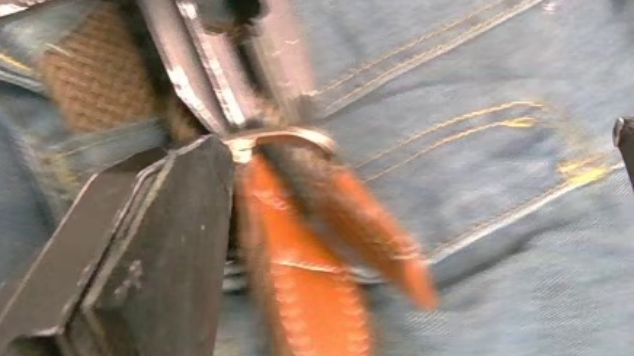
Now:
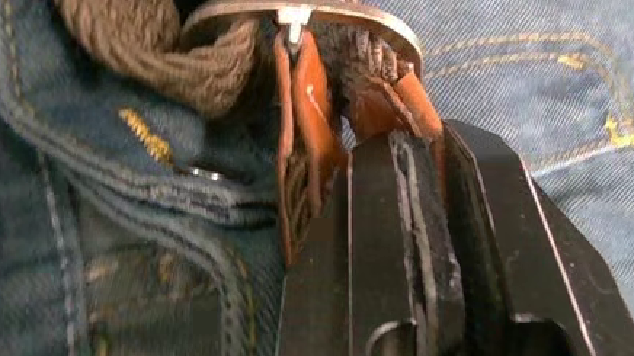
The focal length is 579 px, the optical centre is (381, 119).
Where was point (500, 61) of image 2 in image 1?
[453, 139]
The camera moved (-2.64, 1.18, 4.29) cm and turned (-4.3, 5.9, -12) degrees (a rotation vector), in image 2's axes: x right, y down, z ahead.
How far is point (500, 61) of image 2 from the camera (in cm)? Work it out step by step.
In image 1: (453, 139)
Lens distortion: small
Corrected for the turn = (453, 139) rotated by (4.3, -5.9, 12) degrees = (392, 104)
Shift in x = 392 - 500 = -108 px
Pixels from centre = 392 - 381 = 11 px
Depth = (focal length * move right - pixels from centre * move ahead) / shift = (579 * (-2.64) - 11 * 4.29) / (-108) = (-1528.56 - 47.19) / (-108) = -1575.75 / (-108) = 14.6 cm
